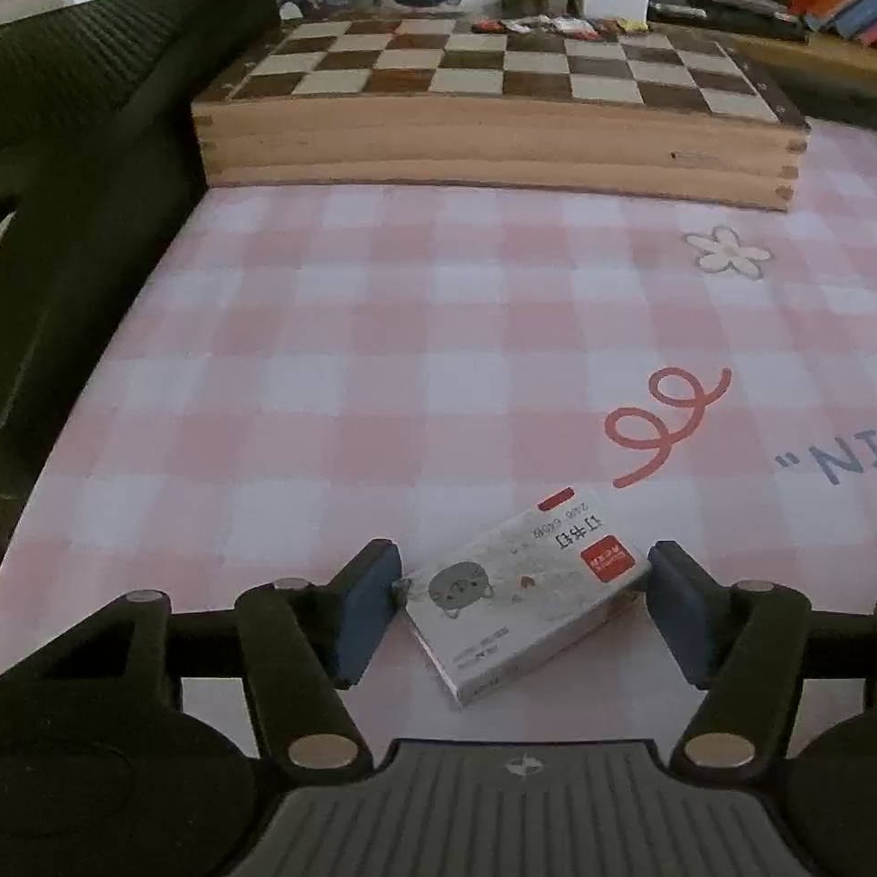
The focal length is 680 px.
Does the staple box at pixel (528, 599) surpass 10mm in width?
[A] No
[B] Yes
[B] Yes
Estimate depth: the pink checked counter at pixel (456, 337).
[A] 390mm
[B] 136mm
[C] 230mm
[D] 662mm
[C] 230mm
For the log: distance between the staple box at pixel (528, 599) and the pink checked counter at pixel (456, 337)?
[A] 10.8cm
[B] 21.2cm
[A] 10.8cm
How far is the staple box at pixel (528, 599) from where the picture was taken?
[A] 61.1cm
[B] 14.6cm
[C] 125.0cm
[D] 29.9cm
[B] 14.6cm
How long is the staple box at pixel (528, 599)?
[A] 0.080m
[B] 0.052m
[B] 0.052m
